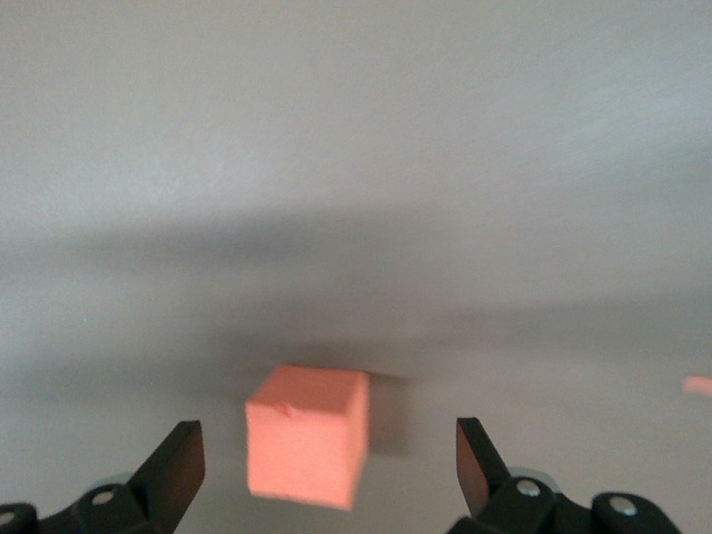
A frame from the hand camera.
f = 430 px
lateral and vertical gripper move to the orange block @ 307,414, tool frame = 18 millimeters to the left, 33 millimeters down
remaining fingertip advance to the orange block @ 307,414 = 80 millimeters
